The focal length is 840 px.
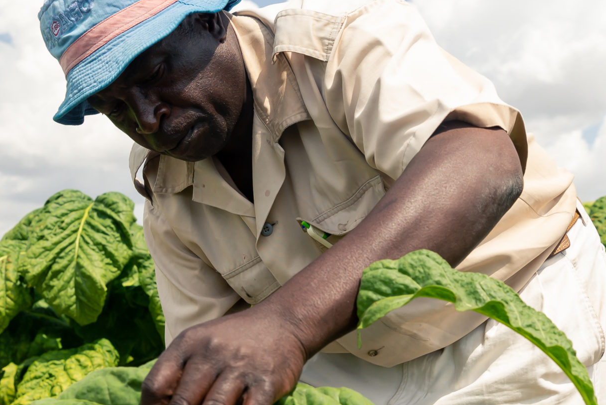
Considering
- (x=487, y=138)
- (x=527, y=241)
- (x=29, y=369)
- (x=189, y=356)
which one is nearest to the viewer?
(x=189, y=356)

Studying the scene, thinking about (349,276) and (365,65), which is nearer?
(349,276)

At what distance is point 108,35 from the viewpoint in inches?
74.7

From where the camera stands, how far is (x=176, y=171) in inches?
91.1

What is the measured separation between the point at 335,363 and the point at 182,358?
3.54 ft

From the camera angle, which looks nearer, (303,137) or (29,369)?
(303,137)

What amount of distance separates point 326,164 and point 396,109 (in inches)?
15.2

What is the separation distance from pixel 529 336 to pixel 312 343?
1.05ft

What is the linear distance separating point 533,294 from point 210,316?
34.5 inches

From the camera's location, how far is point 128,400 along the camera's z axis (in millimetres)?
1186

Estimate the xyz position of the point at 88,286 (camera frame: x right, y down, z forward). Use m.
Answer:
(-1.08, 0.42, 4.14)

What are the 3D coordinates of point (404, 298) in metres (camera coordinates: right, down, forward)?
(0.14, 0.13, 1.12)

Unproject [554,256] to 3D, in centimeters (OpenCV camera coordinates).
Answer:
(62, 14, 210)

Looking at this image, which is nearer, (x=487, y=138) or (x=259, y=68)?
(x=487, y=138)

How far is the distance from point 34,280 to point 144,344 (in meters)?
0.75

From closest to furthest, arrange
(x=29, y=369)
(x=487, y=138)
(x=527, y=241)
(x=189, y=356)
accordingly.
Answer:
(x=189, y=356) < (x=487, y=138) < (x=527, y=241) < (x=29, y=369)

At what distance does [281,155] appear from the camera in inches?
82.9

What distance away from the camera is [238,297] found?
235 centimetres

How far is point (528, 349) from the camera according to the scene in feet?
6.24

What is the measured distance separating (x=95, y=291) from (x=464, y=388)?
2.64 meters

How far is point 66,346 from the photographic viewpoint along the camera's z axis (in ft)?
15.5

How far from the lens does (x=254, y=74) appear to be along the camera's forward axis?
7.04 feet

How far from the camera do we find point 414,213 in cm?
143
